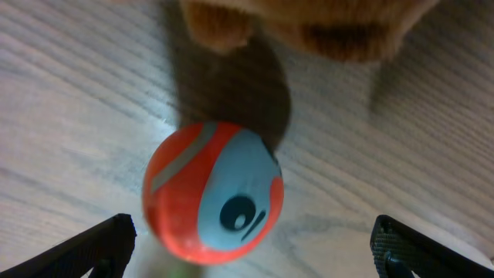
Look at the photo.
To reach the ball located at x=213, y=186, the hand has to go left.
